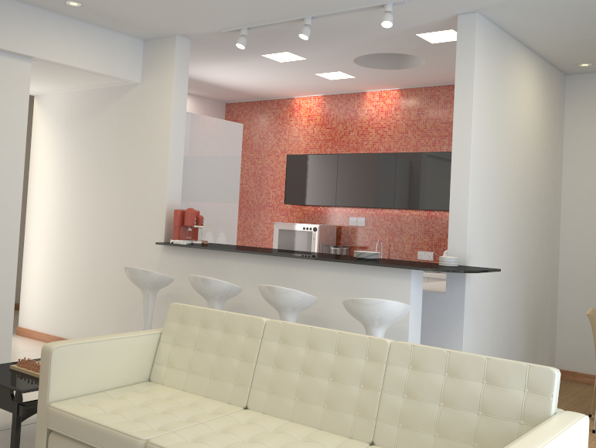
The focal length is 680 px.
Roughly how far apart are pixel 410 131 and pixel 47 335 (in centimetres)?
483

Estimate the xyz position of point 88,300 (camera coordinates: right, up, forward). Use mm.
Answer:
(-2171, -793, 7045)

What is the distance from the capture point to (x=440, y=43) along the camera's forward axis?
6.34 meters

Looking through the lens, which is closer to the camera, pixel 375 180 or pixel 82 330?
pixel 82 330

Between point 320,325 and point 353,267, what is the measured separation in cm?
54

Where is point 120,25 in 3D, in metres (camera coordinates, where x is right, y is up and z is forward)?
(-1.64, 1.83, 6.16)

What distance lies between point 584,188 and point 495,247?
200 centimetres

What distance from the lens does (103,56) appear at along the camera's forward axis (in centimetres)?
629

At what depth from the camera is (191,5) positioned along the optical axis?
18.0 ft

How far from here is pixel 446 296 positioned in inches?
214

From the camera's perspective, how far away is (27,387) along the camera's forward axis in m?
4.02

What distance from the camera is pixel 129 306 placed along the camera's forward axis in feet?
21.9

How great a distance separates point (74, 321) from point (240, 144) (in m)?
2.59

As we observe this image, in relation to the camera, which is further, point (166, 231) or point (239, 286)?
point (166, 231)

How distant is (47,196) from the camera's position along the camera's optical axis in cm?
754

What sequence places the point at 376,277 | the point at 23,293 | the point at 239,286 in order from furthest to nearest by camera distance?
the point at 23,293 → the point at 239,286 → the point at 376,277

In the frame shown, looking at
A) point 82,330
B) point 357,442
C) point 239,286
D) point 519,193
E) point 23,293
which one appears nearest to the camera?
point 357,442

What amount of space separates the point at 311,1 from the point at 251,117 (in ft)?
15.4

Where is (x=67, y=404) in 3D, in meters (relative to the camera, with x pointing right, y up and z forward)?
(-1.23, -0.96, 3.67)

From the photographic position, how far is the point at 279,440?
3301 mm

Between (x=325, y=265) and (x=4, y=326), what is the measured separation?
2780mm

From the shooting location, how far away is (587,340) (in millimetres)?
7190

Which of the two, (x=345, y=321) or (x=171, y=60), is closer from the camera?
(x=345, y=321)
